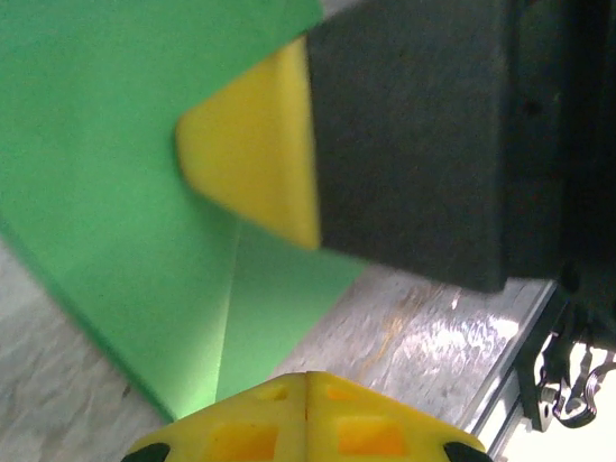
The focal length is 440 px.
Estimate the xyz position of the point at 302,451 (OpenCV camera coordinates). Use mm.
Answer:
(-1, 31, 61)

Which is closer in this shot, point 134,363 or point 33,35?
point 33,35

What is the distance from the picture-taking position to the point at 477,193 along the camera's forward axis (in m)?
0.072

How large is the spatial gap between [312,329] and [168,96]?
0.079 meters

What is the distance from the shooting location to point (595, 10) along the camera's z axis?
72 millimetres

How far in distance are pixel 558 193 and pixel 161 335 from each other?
88mm

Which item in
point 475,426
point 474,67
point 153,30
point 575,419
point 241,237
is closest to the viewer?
point 474,67

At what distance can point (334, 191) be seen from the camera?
0.074 m

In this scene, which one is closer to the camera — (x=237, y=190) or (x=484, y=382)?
(x=237, y=190)

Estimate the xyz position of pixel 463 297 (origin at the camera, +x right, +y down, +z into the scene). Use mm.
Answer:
(72, 31, 205)

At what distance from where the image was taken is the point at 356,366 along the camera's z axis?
0.155 m

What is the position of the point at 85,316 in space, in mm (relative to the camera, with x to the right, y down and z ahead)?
(-46, 18, 89)

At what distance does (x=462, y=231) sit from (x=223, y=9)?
0.247ft

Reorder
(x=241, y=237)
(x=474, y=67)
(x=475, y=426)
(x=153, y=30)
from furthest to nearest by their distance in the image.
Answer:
1. (x=475, y=426)
2. (x=241, y=237)
3. (x=153, y=30)
4. (x=474, y=67)

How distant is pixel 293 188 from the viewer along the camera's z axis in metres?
0.075

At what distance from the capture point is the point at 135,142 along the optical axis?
0.092 metres

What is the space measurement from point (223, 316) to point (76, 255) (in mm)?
40

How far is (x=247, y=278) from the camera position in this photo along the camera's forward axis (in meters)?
0.117

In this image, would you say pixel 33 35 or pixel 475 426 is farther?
pixel 475 426

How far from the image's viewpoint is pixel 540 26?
7.6 centimetres

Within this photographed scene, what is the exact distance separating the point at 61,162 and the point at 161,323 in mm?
42

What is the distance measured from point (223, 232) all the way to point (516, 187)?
6.7cm

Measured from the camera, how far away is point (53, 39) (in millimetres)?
80
